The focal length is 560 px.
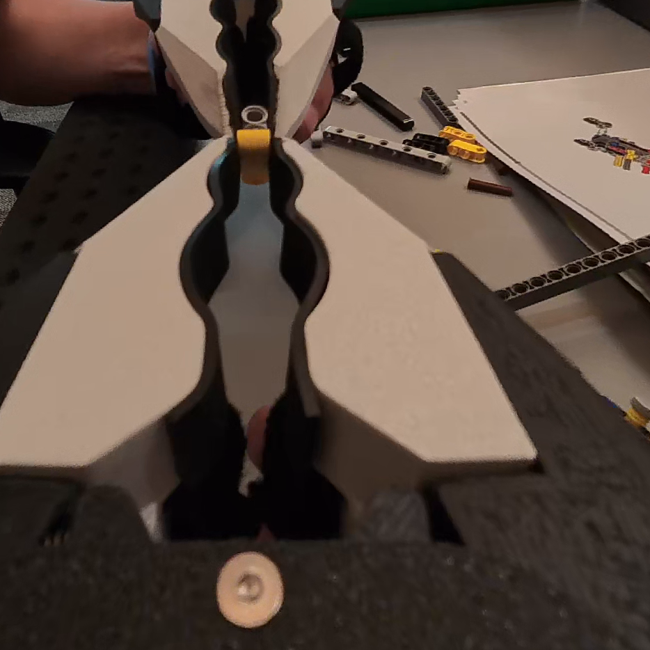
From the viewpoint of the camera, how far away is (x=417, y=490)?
0.069 metres

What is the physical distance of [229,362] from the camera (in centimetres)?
25.0

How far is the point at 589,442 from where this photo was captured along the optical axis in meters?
0.074

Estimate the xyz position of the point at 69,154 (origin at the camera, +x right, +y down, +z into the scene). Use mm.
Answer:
(-162, -108, 322)

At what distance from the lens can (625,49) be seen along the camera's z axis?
17.71 inches

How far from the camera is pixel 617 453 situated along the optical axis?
74 millimetres

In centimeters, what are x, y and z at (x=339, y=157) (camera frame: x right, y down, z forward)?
(0.9, -11.2, 35.5)

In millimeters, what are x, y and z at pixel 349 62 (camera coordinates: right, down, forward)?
(10, -108, 213)

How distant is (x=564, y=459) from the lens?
2.85 inches

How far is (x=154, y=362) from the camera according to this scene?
7.7cm

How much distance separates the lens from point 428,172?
340mm

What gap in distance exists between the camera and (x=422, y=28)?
0.492m
